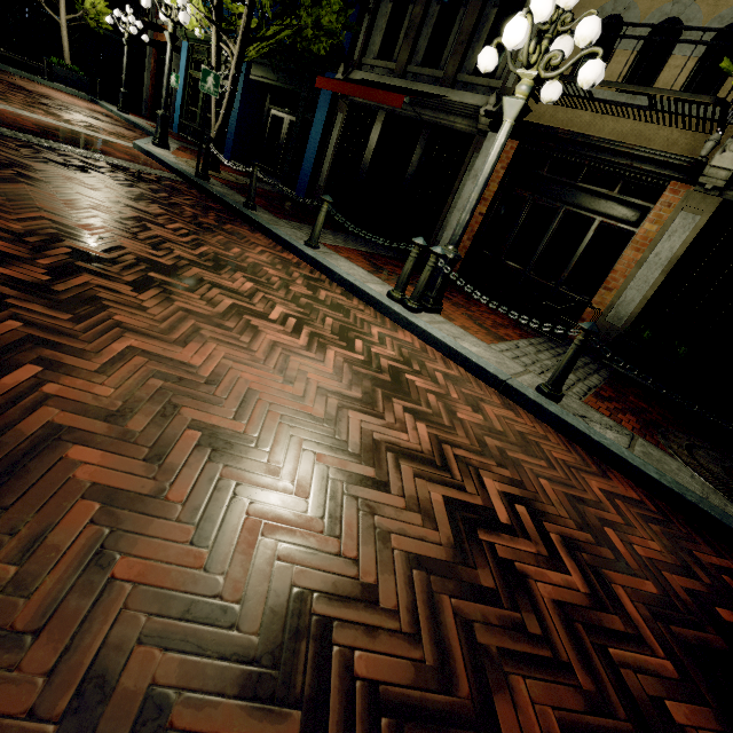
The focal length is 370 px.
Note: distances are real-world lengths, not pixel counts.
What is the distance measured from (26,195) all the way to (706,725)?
652 cm

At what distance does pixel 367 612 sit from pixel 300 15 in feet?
35.8

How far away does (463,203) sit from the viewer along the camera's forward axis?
8.52 m

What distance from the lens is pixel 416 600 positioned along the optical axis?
60.8 inches

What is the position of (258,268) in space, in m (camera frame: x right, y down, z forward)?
(-1.36, -1.23, 4.61)

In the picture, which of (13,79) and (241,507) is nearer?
(241,507)

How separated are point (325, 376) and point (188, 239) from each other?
3.04 m

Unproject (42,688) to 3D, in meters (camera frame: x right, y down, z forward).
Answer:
(-0.85, 0.84, 0.96)

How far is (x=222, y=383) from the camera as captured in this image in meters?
2.34

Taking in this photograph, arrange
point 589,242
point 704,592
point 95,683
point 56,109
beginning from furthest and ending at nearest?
point 56,109 → point 589,242 → point 704,592 → point 95,683

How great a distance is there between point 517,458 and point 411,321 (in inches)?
86.2

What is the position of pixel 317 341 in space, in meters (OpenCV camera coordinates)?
(-0.45, -0.23, 3.38)

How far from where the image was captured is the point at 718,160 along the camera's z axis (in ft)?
18.3

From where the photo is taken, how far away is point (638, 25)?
18.3ft

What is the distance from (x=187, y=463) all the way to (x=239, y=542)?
18.9 inches

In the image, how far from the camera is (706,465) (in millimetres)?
3814

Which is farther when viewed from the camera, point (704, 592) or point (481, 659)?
point (704, 592)

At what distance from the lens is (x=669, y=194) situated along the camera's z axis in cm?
629

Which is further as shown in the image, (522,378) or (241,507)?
(522,378)

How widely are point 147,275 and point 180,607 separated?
296 centimetres

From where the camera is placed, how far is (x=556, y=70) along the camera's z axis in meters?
3.92

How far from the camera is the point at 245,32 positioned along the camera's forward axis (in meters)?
8.33

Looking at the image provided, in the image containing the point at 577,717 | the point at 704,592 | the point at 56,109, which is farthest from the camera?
the point at 56,109
